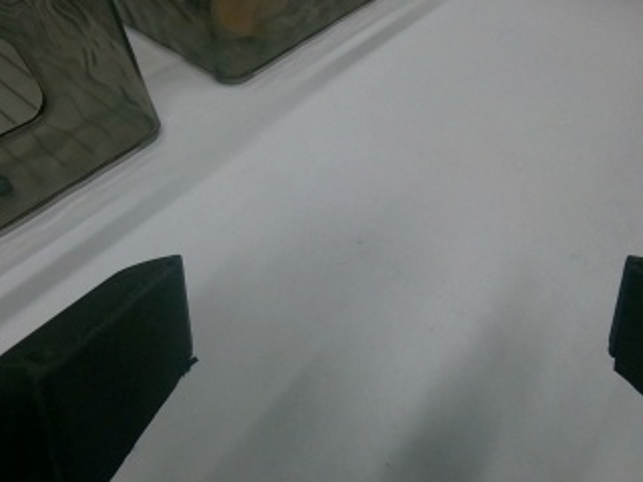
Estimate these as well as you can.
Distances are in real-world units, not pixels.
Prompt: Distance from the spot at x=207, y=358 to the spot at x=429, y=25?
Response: 20.9 centimetres

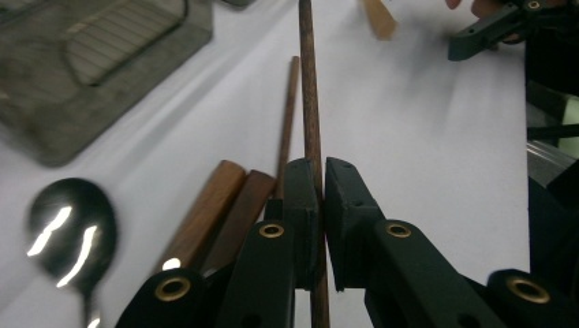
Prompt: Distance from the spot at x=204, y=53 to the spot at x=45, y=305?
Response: 18.0 centimetres

